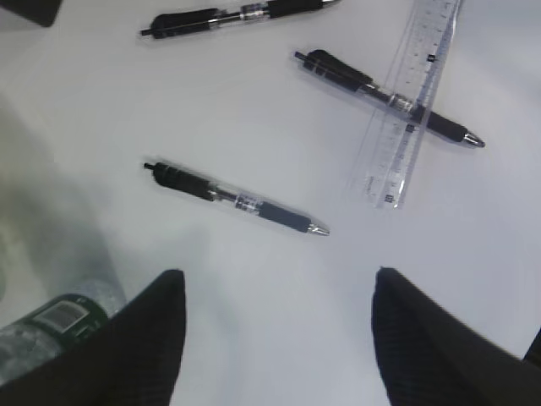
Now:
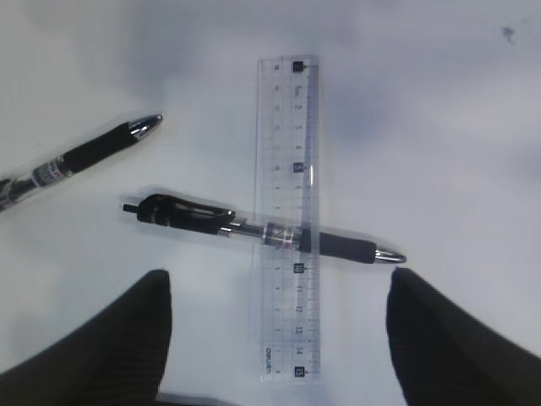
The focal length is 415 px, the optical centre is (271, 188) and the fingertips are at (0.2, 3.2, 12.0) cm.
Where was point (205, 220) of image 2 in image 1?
[352, 77]
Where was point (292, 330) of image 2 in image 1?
[392, 169]
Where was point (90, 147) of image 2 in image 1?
[289, 2]
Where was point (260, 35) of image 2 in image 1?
out of view
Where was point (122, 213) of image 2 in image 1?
[293, 58]
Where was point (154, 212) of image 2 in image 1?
[316, 63]
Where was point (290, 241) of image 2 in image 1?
[408, 109]
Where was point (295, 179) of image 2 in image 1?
[426, 65]
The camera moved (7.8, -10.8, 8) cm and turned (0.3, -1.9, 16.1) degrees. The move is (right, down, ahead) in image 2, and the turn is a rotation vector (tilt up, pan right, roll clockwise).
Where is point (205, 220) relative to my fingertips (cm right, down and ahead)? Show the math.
In image 1: (352, 77)
Lens distortion: small
With the camera's turn undone = (352, 77) rotated by (-0.3, 1.9, -16.1) degrees = (332, 59)
Parallax in y = 59 - 220 = -161 px
Pixels from centre = 59 - 188 = -129 px
Depth = (focal length · move down - pixels from centre · move ahead) / parallax = (415 · (-10.8) - (-129) · 8) / (-161) = (-4482 - (-1032)) / (-161) = -3450 / (-161) = 21.4 cm
Right of the camera = (x - centre x) · depth / focal length = (205 - 271) · 21.4 / 415 = -3.4 cm
Down from the camera = (y - centre y) · depth / focal length = (220 - 188) · 21.4 / 415 = 1.7 cm
From the fingertips = (right, down, depth) - fingertips = (-3.4, 1.7, 21.4) - (0.2, 3.2, 12.0) = (-3.6, -1.5, 9.4) cm
Would the fingertips close on that exact spot? no
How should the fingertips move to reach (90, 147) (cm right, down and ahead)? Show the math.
In image 1: (289, 2)
Lens distortion: small
With the camera's turn undone = (289, 2) rotated by (-0.3, 1.9, -16.1) degrees = (251, 5)
Parallax in x = 251 - 90 = 161 px
Pixels from centre = 251 - 271 = -20 px
Depth = (focal length · move right - pixels from centre · move ahead) / parallax = (415 · 7.8 - (-20) · 8) / 161 = (3237 - (-160)) / 161 = 3397 / 161 = 21.1 cm
Right of the camera = (x - centre x) · depth / focal length = (90 - 271) · 21.1 / 415 = -9.2 cm
Down from the camera = (y - centre y) · depth / focal length = (147 - 188) · 21.1 / 415 = -2.1 cm
From the fingertips = (right, down, depth) - fingertips = (-9.2, -2.1, 21.1) - (0.2, 3.2, 12.0) = (-9.4, -5.3, 9.1) cm
Would the fingertips close on that exact spot? no
